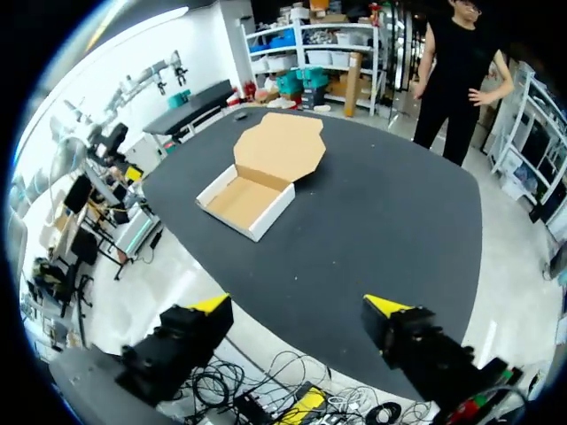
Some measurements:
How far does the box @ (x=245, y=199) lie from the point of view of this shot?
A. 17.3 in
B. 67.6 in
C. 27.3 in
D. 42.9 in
A
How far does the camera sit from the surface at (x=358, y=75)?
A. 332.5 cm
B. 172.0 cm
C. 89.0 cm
B
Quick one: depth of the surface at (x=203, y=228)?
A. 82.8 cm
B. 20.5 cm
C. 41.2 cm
C
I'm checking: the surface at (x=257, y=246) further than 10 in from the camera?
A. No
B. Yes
B
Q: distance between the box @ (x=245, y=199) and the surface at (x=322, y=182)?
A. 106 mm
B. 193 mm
B
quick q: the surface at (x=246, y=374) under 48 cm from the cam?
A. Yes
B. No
B
